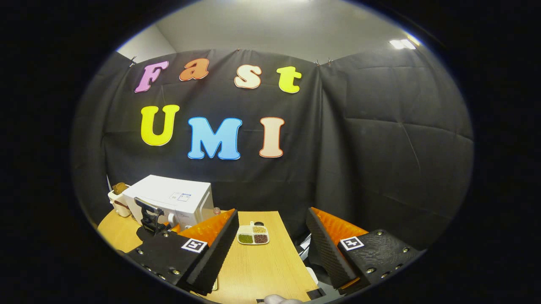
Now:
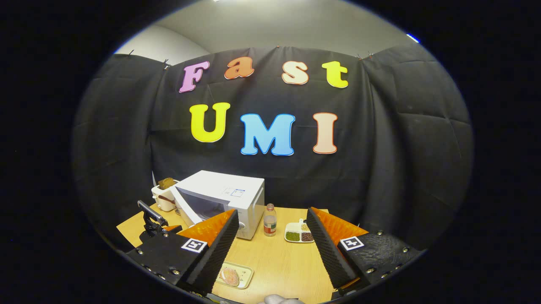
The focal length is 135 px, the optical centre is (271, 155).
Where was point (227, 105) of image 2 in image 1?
[176, 108]
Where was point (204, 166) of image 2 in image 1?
[152, 170]
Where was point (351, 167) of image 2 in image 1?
[297, 170]
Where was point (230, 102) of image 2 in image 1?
[179, 104]
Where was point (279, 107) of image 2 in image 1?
[227, 111]
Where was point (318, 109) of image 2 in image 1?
[266, 114]
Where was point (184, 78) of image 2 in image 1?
[142, 78]
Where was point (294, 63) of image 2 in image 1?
[249, 66]
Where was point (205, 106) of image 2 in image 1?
[156, 108]
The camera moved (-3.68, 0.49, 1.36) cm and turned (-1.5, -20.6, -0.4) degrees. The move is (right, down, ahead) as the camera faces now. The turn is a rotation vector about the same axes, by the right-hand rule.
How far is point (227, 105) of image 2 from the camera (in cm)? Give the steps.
Same point in image 1: (176, 108)
Lens distortion: too large to triangulate
Depth by eye ~ 84.7 cm
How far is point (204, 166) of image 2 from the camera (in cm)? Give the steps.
Same point in image 1: (152, 170)
Lens distortion: too large to triangulate
Depth by eye ~ 92.6 cm
